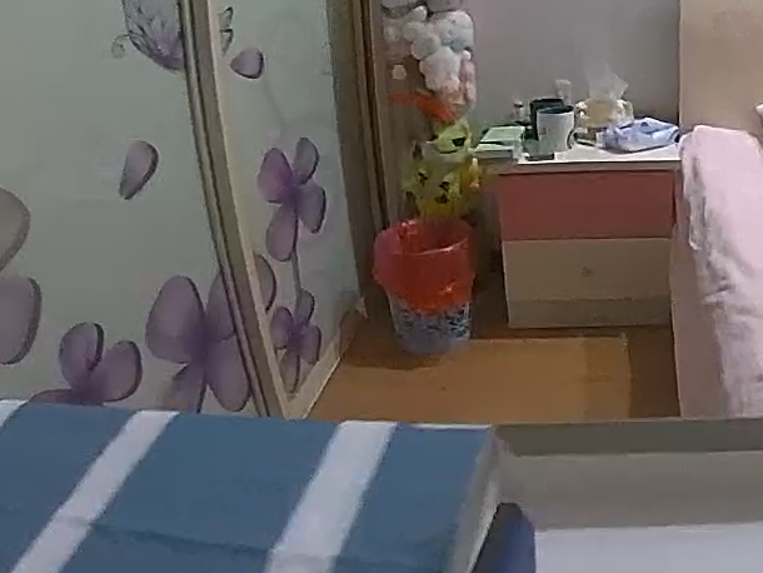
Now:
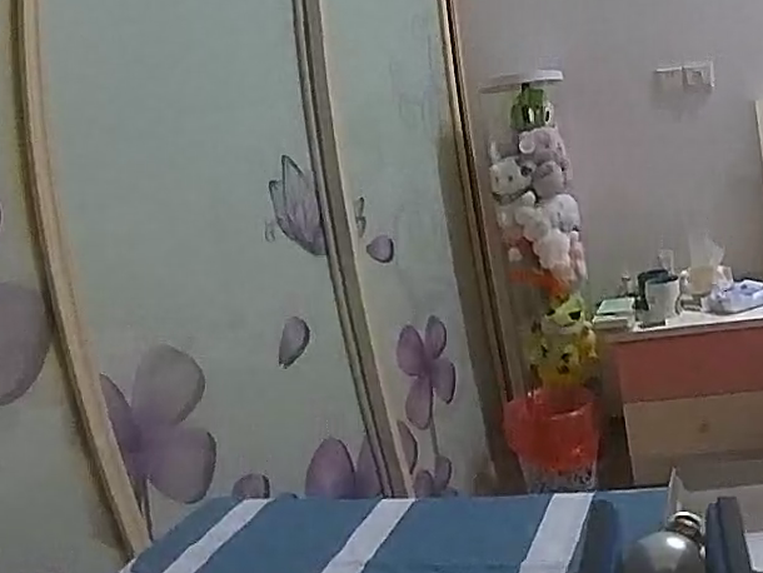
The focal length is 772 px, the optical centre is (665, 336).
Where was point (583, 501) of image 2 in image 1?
[380, 435]
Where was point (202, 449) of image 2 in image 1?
[24, 300]
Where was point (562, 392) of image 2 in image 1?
[439, 224]
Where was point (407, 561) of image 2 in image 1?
[139, 523]
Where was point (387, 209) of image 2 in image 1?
[259, 21]
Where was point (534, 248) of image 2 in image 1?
[421, 67]
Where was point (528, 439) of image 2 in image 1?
[396, 276]
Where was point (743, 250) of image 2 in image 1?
[648, 85]
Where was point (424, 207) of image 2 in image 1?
[303, 19]
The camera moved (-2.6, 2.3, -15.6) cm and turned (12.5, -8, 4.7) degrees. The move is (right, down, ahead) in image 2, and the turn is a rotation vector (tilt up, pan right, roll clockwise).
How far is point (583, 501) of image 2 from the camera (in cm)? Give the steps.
Match in image 1: (380, 435)
Lens distortion: too large to triangulate
Depth ~ 48.6 cm
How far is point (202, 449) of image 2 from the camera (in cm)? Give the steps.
Match in image 1: (24, 300)
Lens distortion: too large to triangulate
Depth ~ 99.1 cm
